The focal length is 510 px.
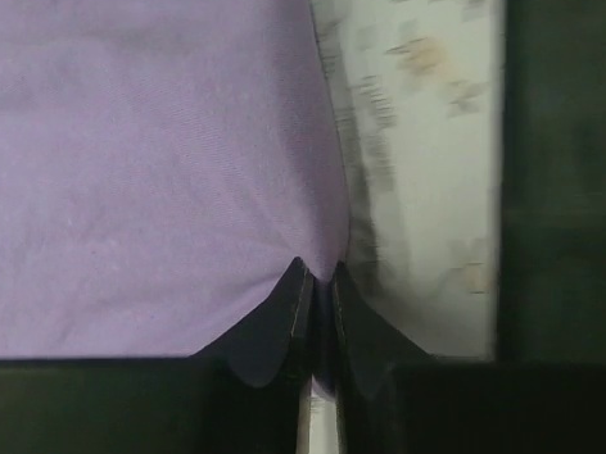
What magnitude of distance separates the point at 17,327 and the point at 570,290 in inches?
7.71

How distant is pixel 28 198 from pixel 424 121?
14.7cm

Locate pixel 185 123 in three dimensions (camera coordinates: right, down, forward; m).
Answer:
(-0.038, -0.033, 0.163)

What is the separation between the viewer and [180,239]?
0.168 meters

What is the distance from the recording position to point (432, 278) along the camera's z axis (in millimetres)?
143

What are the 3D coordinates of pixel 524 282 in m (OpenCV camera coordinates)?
(0.060, 0.015, 0.135)

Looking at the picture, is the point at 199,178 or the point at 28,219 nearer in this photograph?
the point at 199,178

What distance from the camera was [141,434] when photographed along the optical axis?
32 mm

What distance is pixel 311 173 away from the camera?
5.74 inches

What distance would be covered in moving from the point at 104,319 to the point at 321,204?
96 mm

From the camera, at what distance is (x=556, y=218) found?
13.0 centimetres

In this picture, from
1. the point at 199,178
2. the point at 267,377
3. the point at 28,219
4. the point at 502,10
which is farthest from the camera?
the point at 28,219

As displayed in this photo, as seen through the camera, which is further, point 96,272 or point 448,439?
point 96,272

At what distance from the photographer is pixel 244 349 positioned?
82mm

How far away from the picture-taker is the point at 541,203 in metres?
0.132

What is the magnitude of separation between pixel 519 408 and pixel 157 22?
6.58 inches

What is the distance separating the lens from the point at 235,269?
0.162 m

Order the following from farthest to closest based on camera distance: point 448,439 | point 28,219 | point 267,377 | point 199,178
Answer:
1. point 28,219
2. point 199,178
3. point 267,377
4. point 448,439

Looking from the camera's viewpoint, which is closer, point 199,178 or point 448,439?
point 448,439

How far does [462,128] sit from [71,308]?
0.152 metres

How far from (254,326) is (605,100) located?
10.4 cm

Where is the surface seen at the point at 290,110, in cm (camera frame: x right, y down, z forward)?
(-0.3, -3.4, 14.7)

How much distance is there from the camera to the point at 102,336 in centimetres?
18.9
